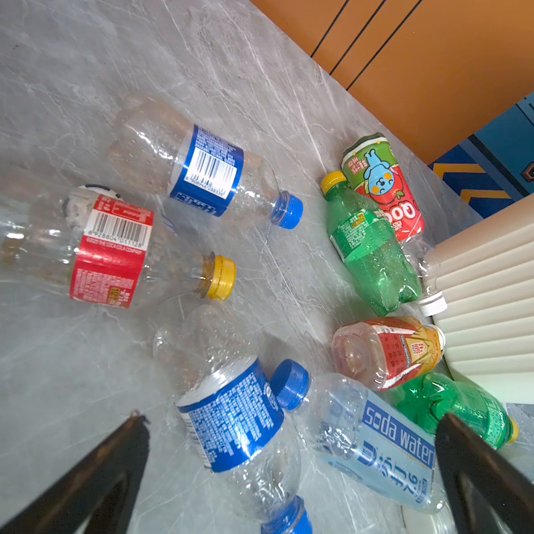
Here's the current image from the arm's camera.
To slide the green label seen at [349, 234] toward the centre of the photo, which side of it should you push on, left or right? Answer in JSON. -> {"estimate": "right"}
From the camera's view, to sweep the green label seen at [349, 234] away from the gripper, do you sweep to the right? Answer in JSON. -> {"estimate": "yes"}
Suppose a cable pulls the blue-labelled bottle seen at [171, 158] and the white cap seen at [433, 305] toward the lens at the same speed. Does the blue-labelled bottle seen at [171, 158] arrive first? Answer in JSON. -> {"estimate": "yes"}
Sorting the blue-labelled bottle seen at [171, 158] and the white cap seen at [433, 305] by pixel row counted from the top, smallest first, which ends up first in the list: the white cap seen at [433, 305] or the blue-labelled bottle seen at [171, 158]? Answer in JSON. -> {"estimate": "the blue-labelled bottle"}
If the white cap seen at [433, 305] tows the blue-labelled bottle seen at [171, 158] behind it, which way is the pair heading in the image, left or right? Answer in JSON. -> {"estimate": "right"}
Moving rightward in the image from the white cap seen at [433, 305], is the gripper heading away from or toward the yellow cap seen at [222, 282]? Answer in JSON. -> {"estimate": "away from"}
